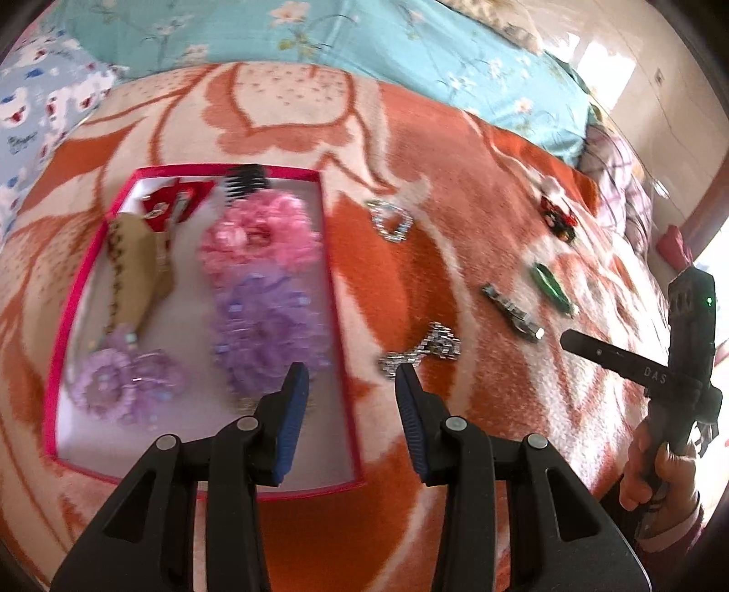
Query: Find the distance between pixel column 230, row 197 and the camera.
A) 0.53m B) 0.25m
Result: B
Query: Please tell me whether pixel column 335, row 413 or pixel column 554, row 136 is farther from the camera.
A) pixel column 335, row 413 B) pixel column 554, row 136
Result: B
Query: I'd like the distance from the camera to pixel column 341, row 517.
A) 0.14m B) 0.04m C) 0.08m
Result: A
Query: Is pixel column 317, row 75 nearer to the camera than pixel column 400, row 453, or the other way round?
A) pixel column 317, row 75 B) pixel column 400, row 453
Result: B
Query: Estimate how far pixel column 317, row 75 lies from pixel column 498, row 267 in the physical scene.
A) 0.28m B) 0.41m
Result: B
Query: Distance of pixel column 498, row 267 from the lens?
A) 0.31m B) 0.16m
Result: A
